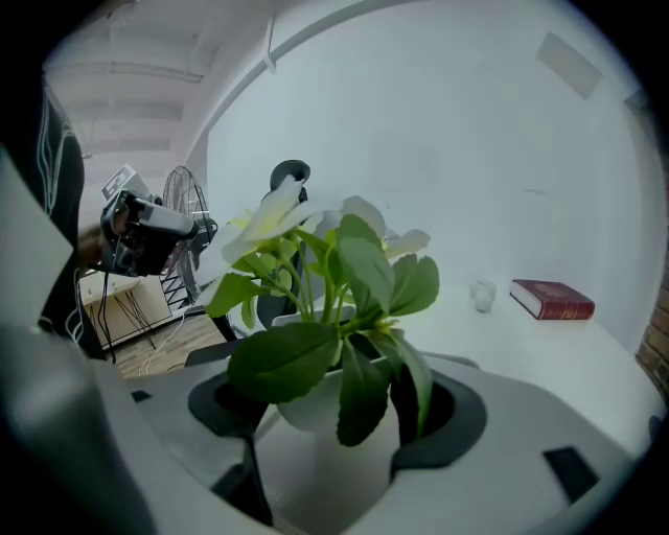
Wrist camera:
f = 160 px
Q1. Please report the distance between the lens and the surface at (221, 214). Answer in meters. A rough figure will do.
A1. 1.08

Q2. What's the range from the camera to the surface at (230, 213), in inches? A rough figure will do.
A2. 39

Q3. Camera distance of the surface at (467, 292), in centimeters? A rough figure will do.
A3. 37

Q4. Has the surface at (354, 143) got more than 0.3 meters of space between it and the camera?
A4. Yes.

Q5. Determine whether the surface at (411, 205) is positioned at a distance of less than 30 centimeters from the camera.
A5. No.

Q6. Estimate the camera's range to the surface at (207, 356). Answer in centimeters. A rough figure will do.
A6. 53

